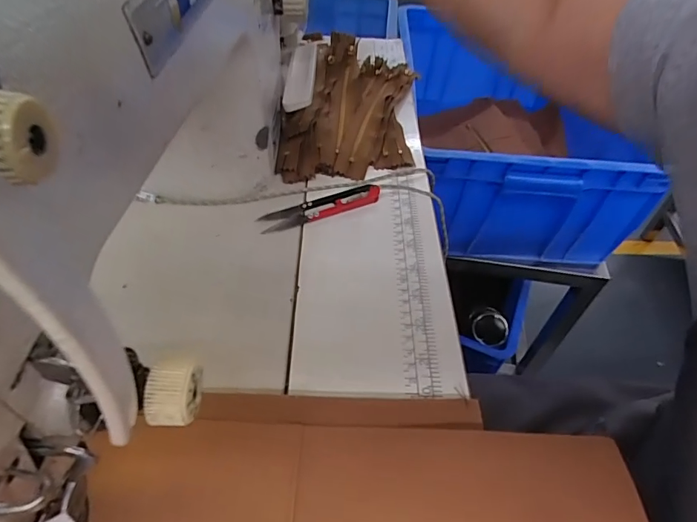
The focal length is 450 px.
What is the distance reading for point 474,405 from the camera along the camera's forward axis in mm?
266

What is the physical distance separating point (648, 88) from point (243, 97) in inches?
10.16

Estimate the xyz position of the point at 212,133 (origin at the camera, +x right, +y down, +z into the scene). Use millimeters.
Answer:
(-99, -93, 324)

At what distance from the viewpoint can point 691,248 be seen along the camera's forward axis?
0.291m

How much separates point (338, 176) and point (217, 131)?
11.8 centimetres

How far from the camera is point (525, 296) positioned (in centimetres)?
80.5

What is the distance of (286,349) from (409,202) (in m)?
0.175

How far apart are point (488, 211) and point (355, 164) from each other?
0.280m

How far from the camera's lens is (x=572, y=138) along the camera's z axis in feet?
1.944

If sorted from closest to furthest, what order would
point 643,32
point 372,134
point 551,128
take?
1. point 643,32
2. point 372,134
3. point 551,128

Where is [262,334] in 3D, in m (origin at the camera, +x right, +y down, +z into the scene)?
(-0.058, 0.049, 0.300)

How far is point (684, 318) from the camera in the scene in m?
1.090

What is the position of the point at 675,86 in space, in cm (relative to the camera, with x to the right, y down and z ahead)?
(18.6, -10.0, 25.5)

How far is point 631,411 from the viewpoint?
39.9cm

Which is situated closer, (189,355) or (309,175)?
(189,355)

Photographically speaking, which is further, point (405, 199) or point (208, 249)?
point (405, 199)

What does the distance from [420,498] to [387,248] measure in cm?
18.0

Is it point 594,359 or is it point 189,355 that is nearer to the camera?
point 189,355

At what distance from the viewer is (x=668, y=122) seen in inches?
10.39

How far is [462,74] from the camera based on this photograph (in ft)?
3.108

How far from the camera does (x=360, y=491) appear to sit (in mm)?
230

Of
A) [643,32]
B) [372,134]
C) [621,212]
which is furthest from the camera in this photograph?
[621,212]

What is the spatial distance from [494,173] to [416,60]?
0.483m
